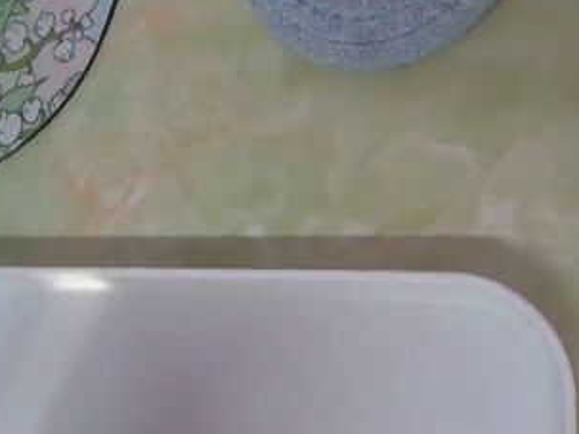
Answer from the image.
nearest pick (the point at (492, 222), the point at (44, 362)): The point at (492, 222)
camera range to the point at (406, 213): 23.1 cm
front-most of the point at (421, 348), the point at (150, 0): The point at (421, 348)
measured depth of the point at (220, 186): 26.0 cm
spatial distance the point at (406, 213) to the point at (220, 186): 6.7 cm
